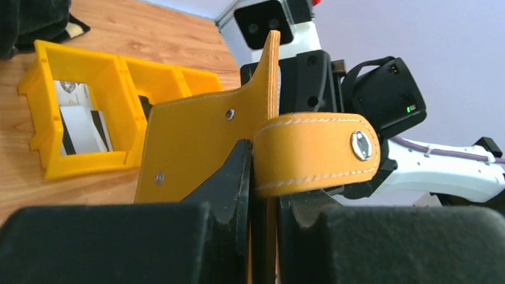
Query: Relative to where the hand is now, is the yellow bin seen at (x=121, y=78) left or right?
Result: left
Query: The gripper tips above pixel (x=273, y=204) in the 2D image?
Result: yes
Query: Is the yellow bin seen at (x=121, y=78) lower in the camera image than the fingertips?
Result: no
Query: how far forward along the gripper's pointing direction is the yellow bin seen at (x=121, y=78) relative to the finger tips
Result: 27.2 centimeters
